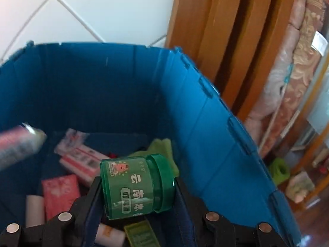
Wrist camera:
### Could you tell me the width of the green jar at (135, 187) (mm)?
43 mm

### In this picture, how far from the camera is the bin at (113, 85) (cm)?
49.2 cm

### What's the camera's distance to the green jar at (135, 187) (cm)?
10.0 cm

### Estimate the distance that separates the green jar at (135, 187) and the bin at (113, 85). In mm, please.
430 mm

